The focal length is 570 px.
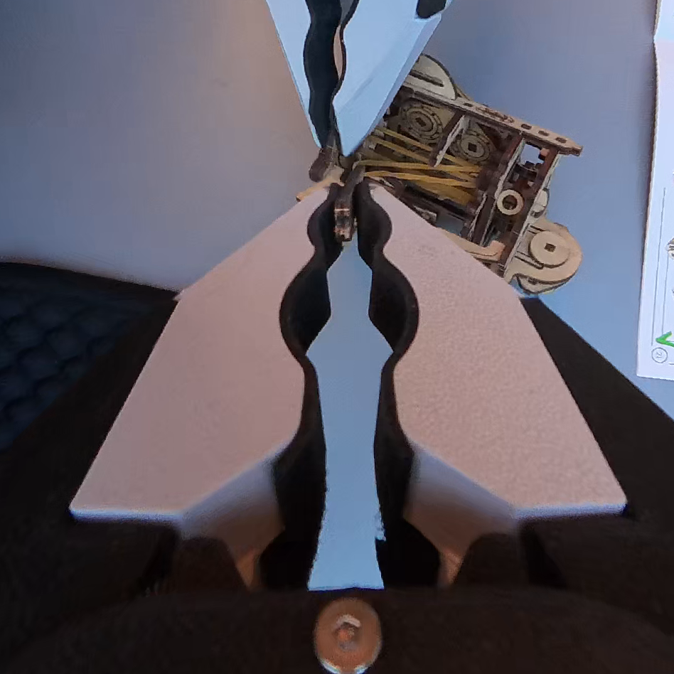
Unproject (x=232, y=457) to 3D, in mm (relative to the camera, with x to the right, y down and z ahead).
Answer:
(-13, 13, 74)

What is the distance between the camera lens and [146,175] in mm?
278

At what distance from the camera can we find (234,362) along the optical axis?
0.086 metres

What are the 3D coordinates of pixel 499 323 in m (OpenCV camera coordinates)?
(0.026, -0.003, 0.090)

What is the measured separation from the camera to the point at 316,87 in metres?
0.180

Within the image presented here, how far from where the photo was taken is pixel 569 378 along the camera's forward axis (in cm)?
8.2

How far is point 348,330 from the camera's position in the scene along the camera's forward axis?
26.6 cm

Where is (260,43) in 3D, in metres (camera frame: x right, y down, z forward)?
(-0.039, -0.148, 0.266)

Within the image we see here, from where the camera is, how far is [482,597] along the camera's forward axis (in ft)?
0.189

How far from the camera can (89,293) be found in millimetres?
266

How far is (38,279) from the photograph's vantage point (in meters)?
0.270

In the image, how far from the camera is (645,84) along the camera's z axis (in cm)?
23.9
